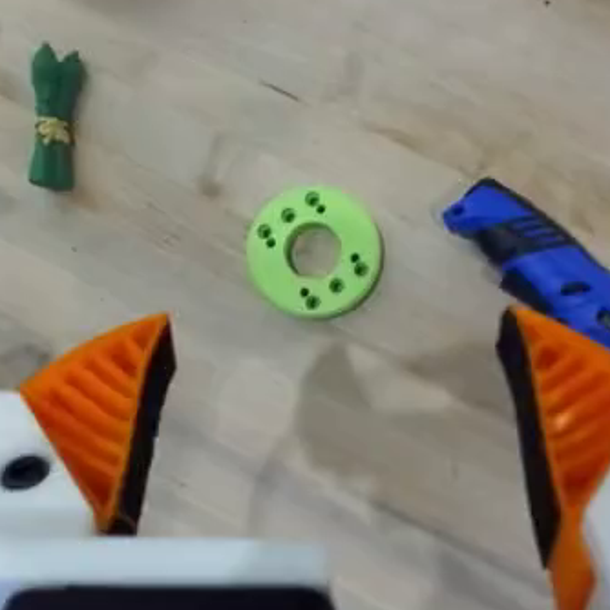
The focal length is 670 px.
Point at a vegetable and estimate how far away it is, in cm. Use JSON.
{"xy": [53, 117], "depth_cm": 46.7}
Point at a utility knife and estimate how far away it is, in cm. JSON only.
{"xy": [550, 276], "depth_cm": 40.4}
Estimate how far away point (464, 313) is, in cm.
44.5
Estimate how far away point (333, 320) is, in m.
0.453
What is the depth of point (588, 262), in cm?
41.1
